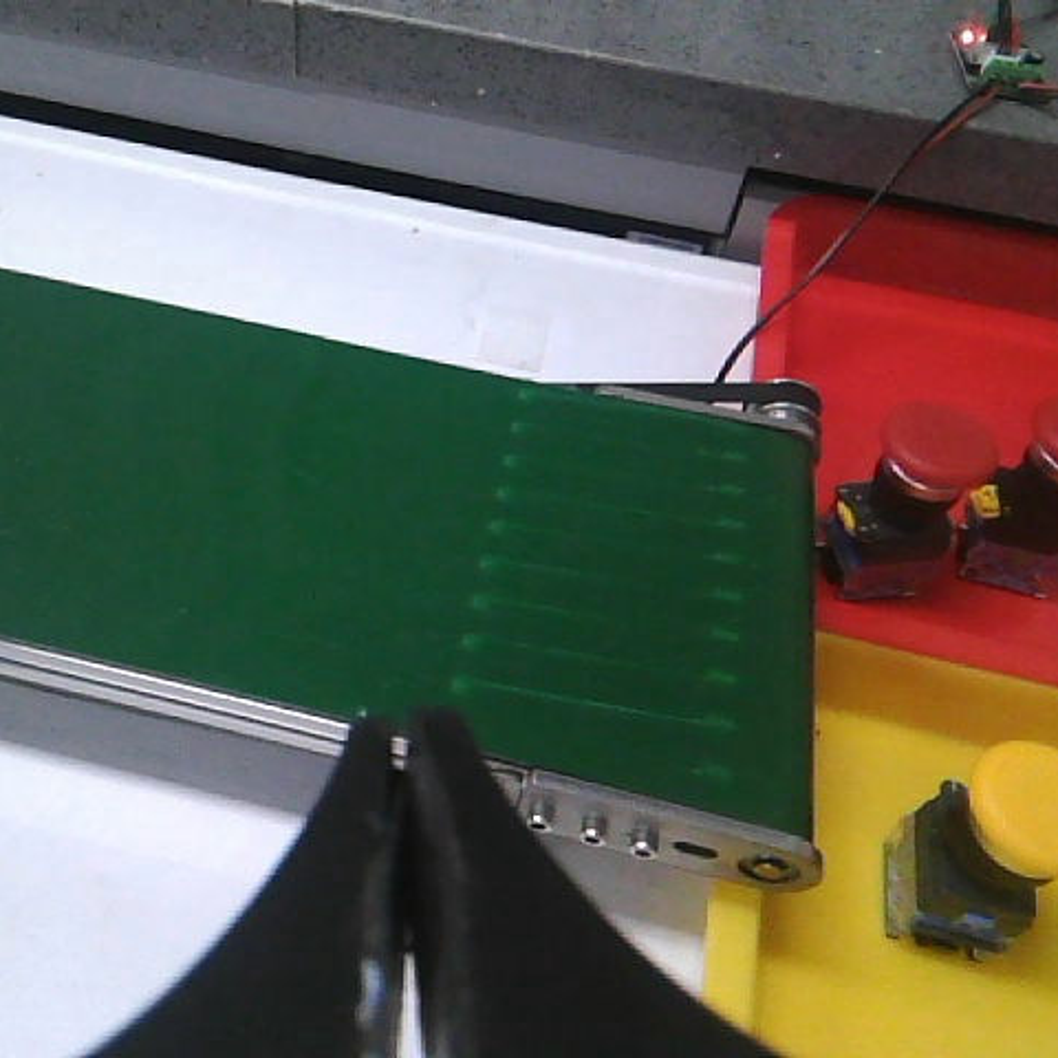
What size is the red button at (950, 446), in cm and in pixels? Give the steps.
Real size ≈ 3.6 cm
Edges: (882, 446), (995, 446)
Size in the image = 995 - 882 = 113 px
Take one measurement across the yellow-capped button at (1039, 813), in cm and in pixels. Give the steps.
Real size ≈ 3.6 cm
Edges: (1039, 743), (1039, 878)
Size in the image = 878 - 743 = 135 px
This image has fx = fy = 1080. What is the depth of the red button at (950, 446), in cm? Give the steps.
Depth = focal length × real size / size in the image = 1080 × 3.6 / 113 = 34.4 cm
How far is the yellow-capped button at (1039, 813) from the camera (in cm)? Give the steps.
Depth = focal length × real size / size in the image = 1080 × 3.6 / 135 = 28.8 cm
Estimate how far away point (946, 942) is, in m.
0.33
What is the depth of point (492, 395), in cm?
37.9
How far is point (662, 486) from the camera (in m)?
0.36
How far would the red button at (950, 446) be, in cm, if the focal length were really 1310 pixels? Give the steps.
Depth = focal length × real size / size in the image = 1310 × 3.6 / 113 = 41.7 cm
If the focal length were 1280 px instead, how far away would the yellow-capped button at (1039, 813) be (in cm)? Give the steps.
Depth = focal length × real size / size in the image = 1280 × 3.6 / 135 = 34.1 cm
